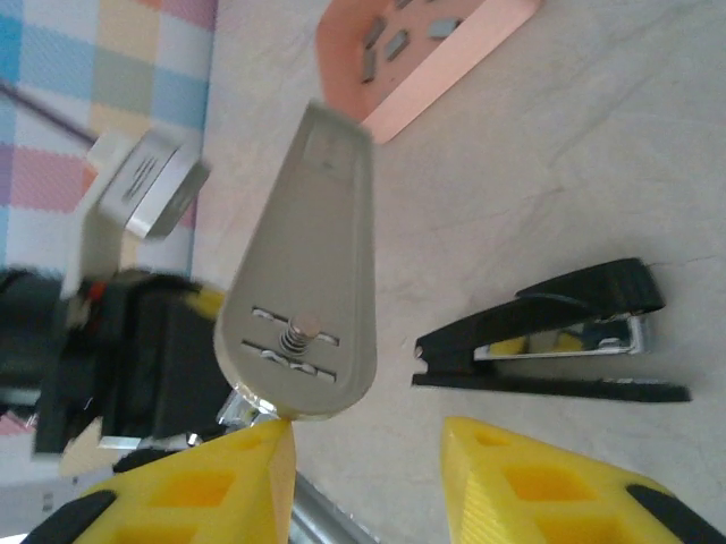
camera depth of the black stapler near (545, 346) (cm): 24
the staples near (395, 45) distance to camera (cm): 37
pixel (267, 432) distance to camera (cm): 8
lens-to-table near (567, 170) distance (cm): 25
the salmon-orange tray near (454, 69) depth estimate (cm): 30
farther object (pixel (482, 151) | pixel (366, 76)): pixel (366, 76)
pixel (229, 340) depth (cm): 9
